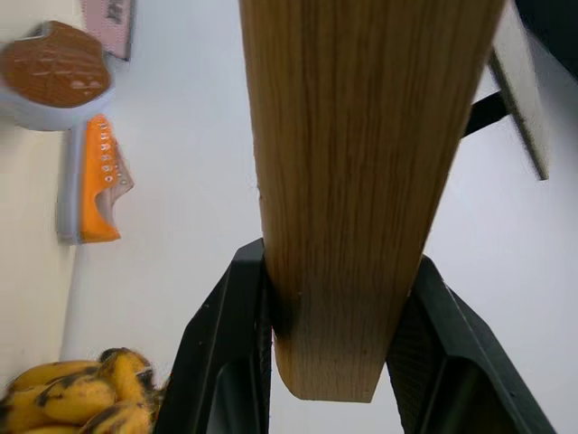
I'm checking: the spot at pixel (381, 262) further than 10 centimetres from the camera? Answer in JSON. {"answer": false}
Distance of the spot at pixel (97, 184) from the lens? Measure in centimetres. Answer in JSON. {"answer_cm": 50}
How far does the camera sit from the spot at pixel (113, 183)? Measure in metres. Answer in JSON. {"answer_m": 0.53}
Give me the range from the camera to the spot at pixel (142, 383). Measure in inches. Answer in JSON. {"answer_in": 15}
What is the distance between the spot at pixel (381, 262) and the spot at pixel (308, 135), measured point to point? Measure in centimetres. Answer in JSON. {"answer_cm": 3}
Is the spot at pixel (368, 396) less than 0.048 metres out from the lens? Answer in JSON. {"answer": false}
